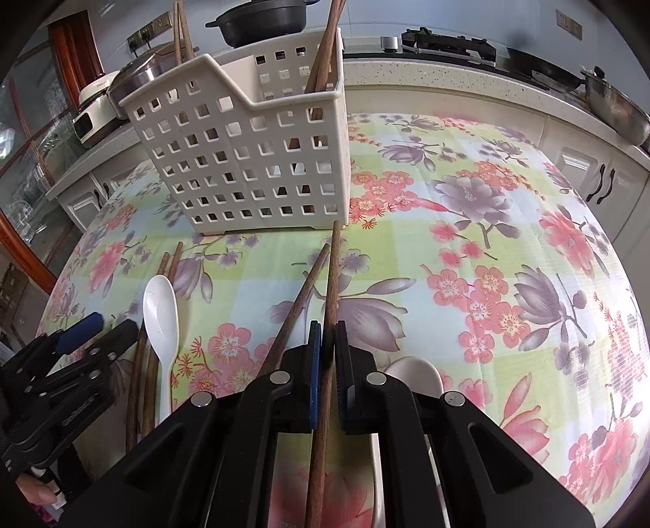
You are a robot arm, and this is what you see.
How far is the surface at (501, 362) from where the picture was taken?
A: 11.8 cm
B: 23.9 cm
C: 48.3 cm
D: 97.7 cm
A
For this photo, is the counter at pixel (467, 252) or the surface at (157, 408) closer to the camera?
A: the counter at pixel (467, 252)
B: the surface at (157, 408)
B
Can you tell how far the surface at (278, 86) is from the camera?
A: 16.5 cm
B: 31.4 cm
A
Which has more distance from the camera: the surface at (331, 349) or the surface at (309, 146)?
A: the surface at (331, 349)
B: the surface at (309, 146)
B
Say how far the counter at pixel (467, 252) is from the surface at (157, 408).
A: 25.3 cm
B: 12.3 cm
A
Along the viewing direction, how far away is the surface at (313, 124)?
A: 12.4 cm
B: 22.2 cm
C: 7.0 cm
A
